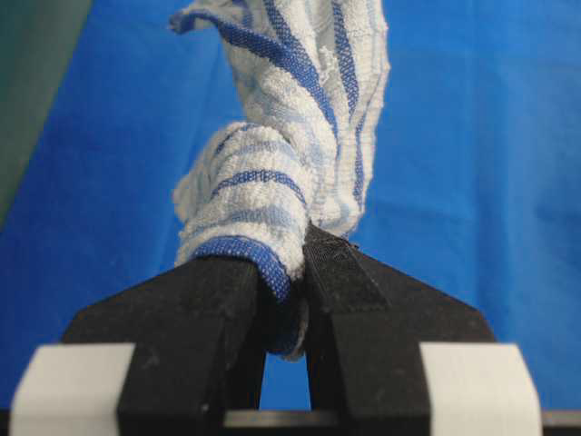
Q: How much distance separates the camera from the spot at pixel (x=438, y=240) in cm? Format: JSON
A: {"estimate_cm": 53.7}
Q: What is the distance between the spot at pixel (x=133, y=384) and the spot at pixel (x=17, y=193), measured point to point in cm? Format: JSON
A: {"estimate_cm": 54.8}
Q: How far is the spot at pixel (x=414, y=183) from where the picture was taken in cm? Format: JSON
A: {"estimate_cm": 56.3}
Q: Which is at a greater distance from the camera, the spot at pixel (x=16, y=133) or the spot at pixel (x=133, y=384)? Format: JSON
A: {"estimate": "spot at pixel (x=16, y=133)"}
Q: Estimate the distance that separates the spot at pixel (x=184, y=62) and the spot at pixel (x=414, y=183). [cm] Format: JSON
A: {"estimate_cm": 28.7}
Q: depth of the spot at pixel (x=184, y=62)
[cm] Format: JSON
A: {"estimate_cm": 64.4}
